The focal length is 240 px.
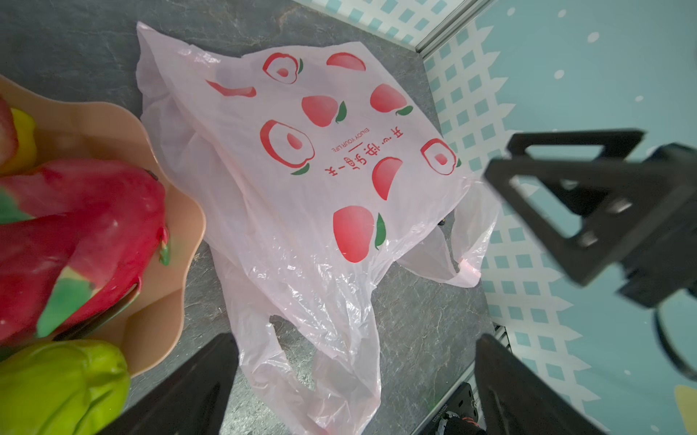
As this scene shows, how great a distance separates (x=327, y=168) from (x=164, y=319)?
0.635ft

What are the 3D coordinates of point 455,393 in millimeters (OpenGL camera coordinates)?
(195, -330, -467)

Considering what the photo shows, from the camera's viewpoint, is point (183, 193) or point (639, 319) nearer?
point (183, 193)

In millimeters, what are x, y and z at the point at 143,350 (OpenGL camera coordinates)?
(-160, -100, -186)

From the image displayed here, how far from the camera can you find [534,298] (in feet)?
1.867

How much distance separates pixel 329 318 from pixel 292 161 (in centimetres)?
14.9

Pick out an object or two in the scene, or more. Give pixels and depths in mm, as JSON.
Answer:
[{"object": "tan wavy-edged dish", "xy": [189, 225], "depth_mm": 215}]

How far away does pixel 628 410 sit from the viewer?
0.472 meters

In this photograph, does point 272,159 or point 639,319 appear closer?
point 272,159

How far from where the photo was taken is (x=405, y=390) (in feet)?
1.309

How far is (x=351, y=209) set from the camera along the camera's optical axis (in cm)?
25.7

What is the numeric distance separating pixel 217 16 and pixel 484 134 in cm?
58.7

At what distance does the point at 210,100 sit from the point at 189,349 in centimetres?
23.5

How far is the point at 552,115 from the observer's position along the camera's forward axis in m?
0.501

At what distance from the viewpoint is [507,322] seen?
62.5 centimetres

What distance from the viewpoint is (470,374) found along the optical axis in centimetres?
51.1

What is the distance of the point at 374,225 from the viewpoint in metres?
0.262

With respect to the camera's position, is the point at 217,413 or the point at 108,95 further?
the point at 108,95
